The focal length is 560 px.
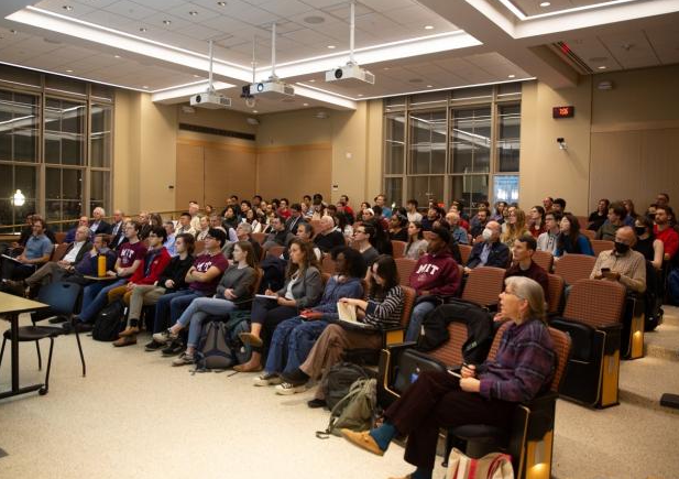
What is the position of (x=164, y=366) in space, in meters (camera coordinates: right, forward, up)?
(-1.64, 5.23, -1.18)

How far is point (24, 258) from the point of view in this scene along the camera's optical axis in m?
7.97

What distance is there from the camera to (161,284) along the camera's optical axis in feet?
20.8

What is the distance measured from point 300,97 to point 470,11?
6.54 meters

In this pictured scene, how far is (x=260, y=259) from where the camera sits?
683 cm

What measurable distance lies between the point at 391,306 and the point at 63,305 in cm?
427

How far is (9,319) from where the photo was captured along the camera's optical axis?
4181 mm

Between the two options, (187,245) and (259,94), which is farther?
(259,94)

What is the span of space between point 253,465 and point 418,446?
102cm

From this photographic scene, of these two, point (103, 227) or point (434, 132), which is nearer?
point (103, 227)

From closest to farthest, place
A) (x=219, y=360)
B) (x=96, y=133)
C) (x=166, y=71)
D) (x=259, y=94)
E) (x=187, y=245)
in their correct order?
1. (x=219, y=360)
2. (x=187, y=245)
3. (x=259, y=94)
4. (x=166, y=71)
5. (x=96, y=133)

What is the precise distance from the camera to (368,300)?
4.66m

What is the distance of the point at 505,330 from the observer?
3081mm

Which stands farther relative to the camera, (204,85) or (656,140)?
(204,85)

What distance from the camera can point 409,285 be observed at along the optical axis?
17.5 ft

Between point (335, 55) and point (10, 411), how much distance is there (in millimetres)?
8274

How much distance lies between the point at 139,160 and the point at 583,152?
33.2 feet

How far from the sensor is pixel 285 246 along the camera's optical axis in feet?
26.3

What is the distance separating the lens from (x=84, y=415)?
13.1ft

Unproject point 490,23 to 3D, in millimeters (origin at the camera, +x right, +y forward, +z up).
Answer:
(1998, 7446, 2861)

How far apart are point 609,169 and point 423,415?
9.68 metres

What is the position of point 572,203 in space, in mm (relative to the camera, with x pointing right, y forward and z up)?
(4691, 11380, 732)

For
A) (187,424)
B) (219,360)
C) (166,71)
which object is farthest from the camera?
(166,71)
